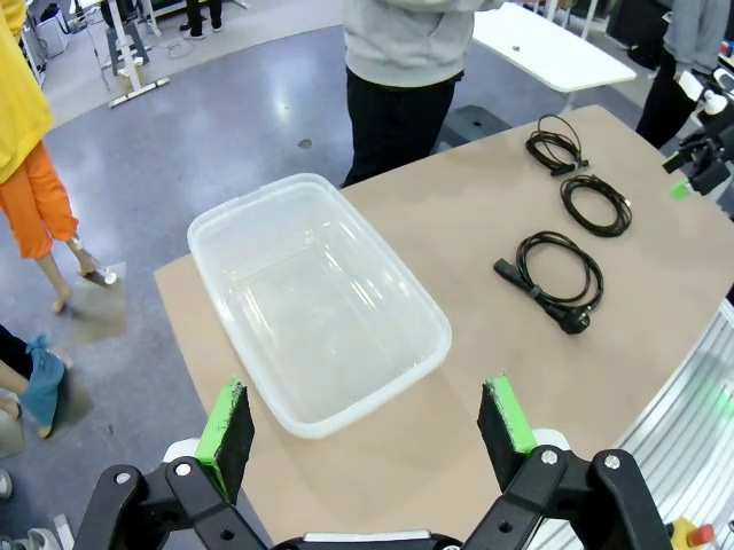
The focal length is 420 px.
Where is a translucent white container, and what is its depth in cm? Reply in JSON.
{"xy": [335, 329], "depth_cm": 56.2}
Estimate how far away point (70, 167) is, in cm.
210.8
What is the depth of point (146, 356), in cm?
147.1
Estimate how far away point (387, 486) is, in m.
0.451
